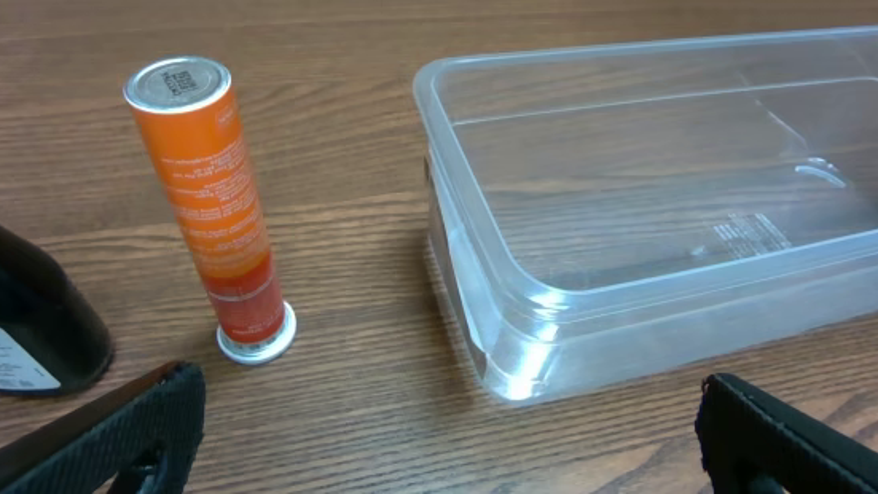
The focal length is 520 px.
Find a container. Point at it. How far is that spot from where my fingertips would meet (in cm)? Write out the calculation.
Where the fingertips would meet: at (445, 392), depth ≈ 9.5 cm
Container: at (693, 188), depth ≈ 33.5 cm
Ahead = object depth − fingertip depth = 33.5 − 9.5 = 24.0 cm
Right of the fingertips ≈ 15.9 cm
Down from the fingertips ≈ -4.7 cm
Straight-line distance = √(ahead² + right² + down²) = √(24.0² + 15.9² + (-4.7)²) = 29.2 cm
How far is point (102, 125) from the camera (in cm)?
32.3
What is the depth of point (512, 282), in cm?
16.4
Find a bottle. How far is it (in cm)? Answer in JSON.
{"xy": [24, 341], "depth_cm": 17.9}
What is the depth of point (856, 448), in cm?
6.6
